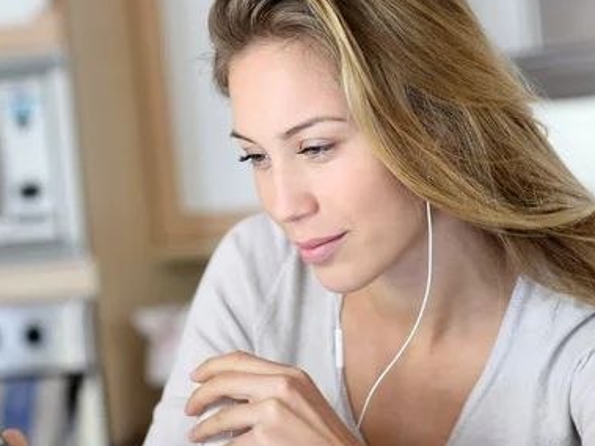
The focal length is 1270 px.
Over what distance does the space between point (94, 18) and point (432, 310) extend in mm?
1337

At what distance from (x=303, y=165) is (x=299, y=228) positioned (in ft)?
0.20

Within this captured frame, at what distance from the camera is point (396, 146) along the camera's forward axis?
1208 mm

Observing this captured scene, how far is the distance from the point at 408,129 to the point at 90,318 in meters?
1.29

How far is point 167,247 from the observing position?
2.67m

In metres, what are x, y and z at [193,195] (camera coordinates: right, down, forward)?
(-0.22, -0.06, 2.65)

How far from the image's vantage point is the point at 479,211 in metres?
1.27

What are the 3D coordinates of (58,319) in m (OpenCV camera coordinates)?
(-0.45, 0.18, 2.39)

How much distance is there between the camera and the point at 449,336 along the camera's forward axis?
140 cm

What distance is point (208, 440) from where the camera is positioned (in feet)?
3.80

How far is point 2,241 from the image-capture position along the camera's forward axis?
247 cm

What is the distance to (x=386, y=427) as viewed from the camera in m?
1.37

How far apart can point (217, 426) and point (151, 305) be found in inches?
60.4

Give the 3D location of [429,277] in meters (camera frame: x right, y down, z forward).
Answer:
(0.14, 0.06, 1.35)

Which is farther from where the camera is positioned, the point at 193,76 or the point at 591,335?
the point at 193,76

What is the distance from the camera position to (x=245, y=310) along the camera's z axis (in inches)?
56.9

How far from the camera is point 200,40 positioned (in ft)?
8.55

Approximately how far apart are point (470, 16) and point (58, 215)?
1336 millimetres

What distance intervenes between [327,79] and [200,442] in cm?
36

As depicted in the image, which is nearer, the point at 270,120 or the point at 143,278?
the point at 270,120

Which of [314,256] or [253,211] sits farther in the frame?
[253,211]
